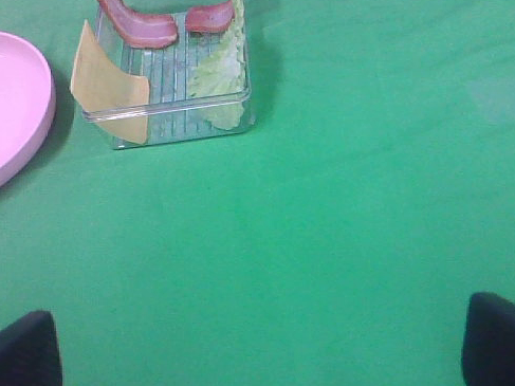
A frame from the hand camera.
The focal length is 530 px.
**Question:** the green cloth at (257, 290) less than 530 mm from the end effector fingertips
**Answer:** Yes

